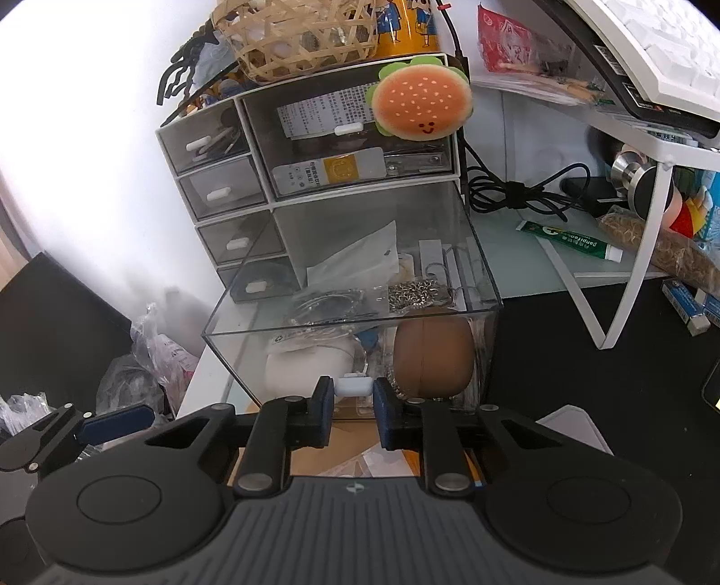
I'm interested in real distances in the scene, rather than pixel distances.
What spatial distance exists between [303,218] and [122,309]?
1.848ft

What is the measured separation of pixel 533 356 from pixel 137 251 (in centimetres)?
59.0

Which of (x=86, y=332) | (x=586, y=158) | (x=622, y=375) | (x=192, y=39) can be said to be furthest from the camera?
(x=86, y=332)

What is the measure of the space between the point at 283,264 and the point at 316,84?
0.514ft

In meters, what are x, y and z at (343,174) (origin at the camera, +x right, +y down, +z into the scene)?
(-0.012, -0.088, 0.240)

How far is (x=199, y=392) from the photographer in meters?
0.24

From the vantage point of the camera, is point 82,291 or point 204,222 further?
point 82,291

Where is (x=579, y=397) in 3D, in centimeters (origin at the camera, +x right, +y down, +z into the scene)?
(14.2, 6.6, 17.3)

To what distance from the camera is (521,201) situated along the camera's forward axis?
1.105 ft

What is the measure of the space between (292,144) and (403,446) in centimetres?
21.9

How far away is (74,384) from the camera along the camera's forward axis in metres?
0.43

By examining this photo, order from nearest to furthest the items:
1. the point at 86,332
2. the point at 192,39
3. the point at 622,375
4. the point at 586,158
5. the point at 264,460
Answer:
the point at 264,460, the point at 622,375, the point at 192,39, the point at 586,158, the point at 86,332

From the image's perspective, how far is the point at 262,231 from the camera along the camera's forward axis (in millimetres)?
272

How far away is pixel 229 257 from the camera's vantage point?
28.8 centimetres

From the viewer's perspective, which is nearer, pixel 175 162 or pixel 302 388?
pixel 302 388

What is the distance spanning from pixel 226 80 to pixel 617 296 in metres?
0.38

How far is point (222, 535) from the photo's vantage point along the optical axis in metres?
0.04

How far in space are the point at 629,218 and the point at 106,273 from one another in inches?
32.32

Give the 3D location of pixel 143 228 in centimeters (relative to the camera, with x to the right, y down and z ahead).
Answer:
(-35.3, -10.8, 45.7)

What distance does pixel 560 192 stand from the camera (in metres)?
0.37

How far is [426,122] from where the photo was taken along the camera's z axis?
0.18 m

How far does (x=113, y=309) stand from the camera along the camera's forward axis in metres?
0.57

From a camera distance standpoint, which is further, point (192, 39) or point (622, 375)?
point (192, 39)
